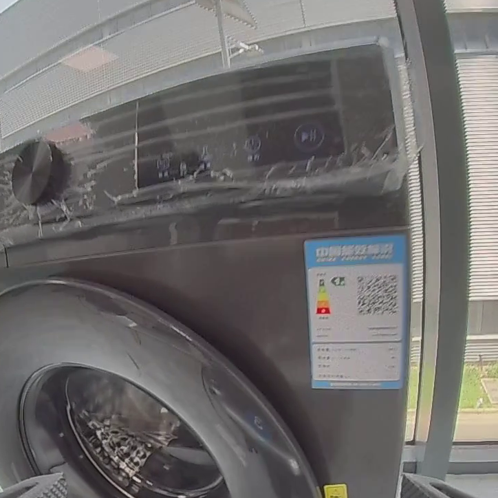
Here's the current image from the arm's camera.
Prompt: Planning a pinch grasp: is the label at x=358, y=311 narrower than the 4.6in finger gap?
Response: Yes

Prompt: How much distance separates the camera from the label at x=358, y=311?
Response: 23.4cm

